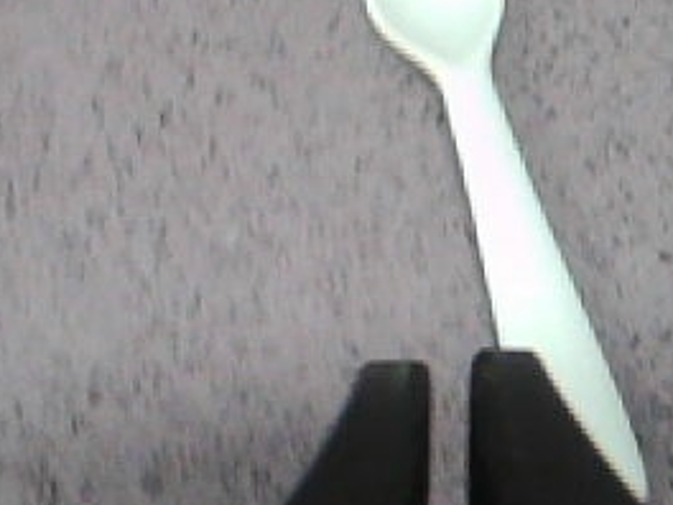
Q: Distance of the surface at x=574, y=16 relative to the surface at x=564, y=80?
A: roughly 19 millimeters
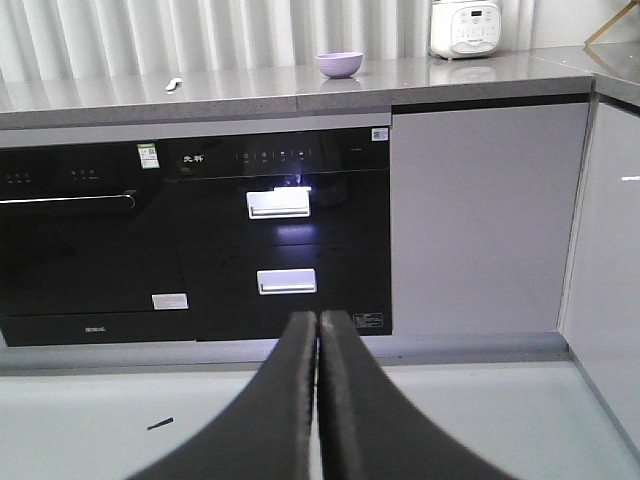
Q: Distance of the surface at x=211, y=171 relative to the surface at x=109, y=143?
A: roughly 258 millimeters
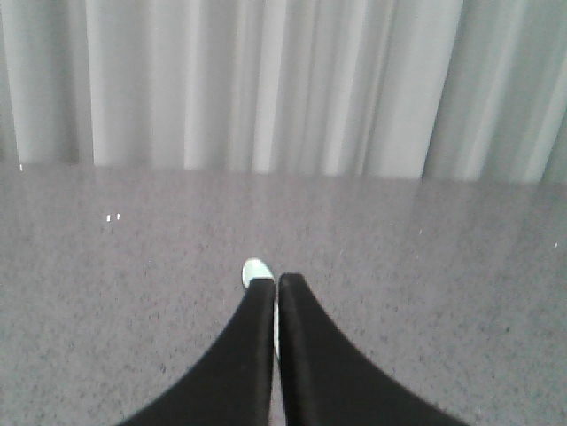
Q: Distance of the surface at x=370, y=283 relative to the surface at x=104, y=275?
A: roughly 284 millimeters
